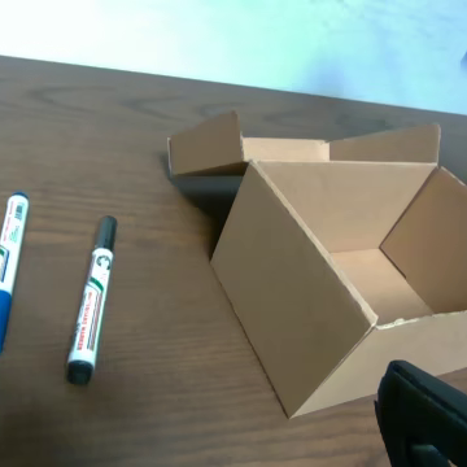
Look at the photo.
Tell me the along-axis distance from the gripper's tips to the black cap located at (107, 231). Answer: roughly 22.0cm
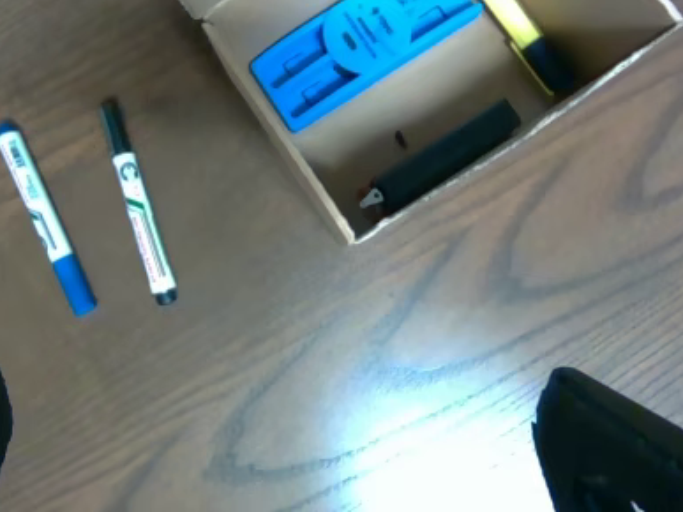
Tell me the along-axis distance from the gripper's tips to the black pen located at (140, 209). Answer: roughly 25.4cm
